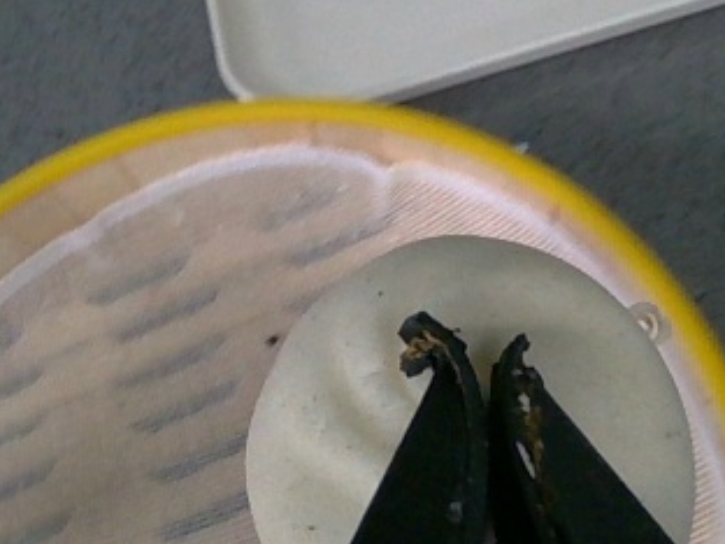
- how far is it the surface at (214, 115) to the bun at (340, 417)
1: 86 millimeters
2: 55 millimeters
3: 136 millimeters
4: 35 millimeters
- 3
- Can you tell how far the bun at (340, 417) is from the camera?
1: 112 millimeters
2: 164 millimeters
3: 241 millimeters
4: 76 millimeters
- 1
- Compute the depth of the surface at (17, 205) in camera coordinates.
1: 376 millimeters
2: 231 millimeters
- 2
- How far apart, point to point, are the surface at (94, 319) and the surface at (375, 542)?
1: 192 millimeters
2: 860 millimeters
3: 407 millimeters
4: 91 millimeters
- 1
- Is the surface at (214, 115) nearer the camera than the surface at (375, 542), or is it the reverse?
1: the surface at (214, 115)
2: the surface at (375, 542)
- 2
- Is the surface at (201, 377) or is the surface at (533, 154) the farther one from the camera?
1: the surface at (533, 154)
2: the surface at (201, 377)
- 1
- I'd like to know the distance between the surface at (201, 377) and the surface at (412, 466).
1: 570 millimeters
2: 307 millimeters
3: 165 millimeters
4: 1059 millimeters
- 3
